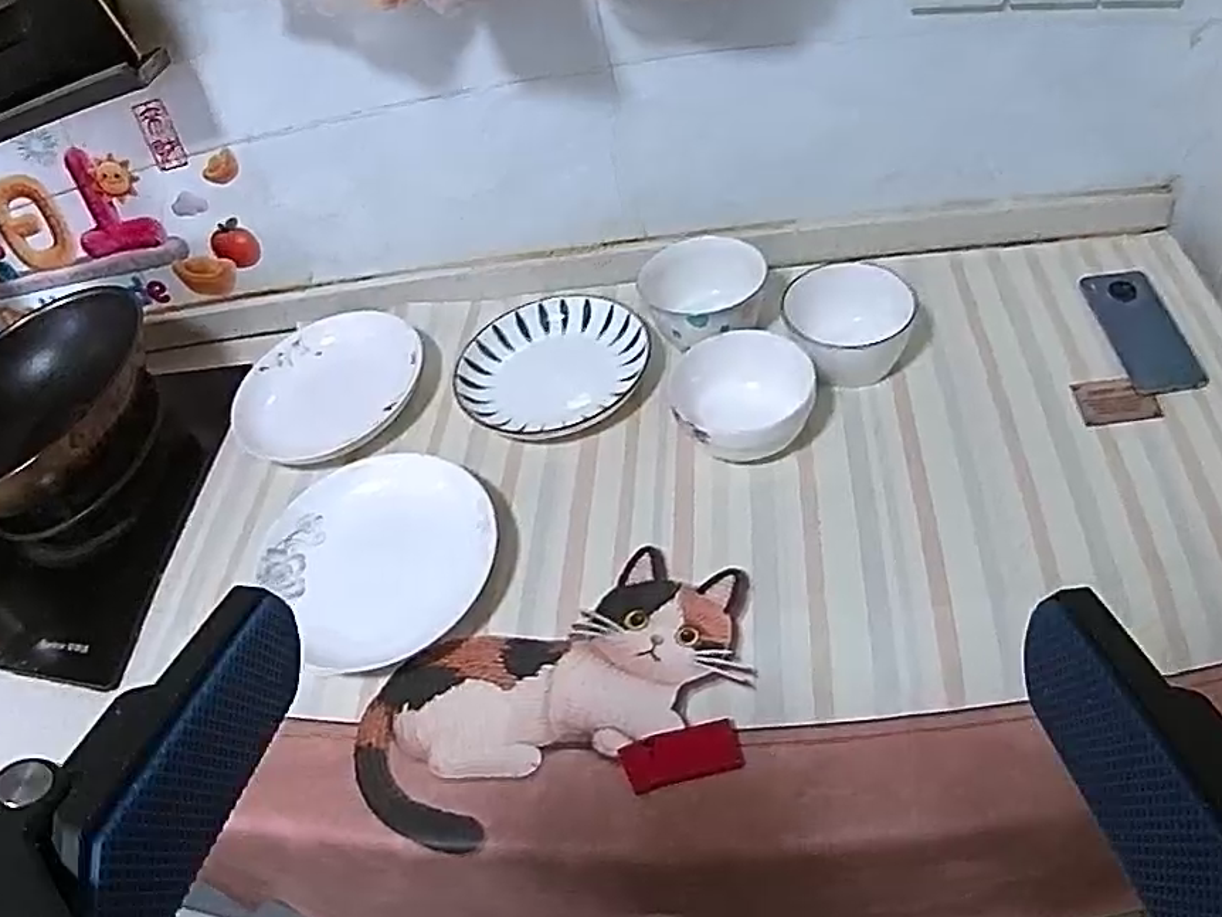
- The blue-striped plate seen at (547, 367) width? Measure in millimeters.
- 181 mm
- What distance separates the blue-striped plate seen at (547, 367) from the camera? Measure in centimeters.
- 80.5 cm
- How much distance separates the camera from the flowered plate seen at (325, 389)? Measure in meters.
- 0.832 m
